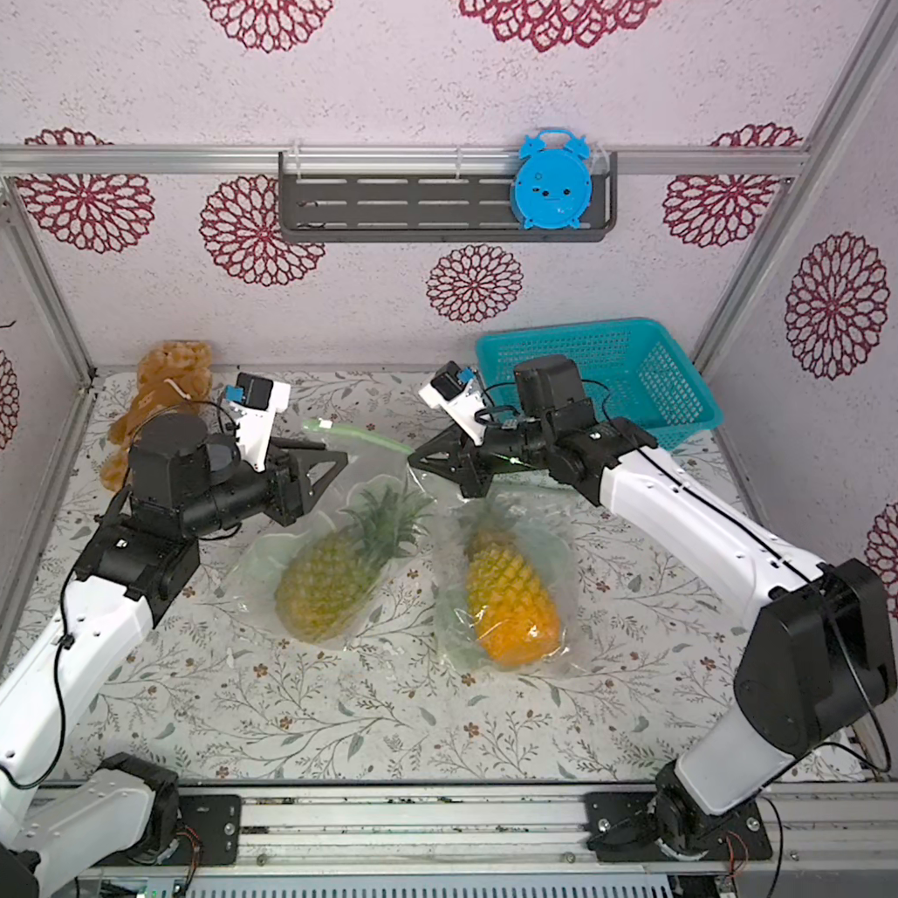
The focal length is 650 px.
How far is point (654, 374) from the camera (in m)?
1.177
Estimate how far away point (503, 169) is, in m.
0.975
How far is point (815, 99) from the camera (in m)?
0.904
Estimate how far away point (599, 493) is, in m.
0.614
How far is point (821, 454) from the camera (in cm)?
96.6
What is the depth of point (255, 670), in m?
0.878
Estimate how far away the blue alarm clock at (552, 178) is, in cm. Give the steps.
True span ≈ 10.8 cm
Edges: (513, 178), (592, 178)
Span in the image = 592 - 513 = 79 px
Depth = focal length · true span / span in the image = 650 · 10.8 / 79 = 88.9 cm
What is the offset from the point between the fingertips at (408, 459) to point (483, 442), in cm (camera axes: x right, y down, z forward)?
7.9, -2.3, -7.4
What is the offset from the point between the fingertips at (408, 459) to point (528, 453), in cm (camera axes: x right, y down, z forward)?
12.5, -1.1, -8.7
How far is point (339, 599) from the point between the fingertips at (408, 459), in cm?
19.9
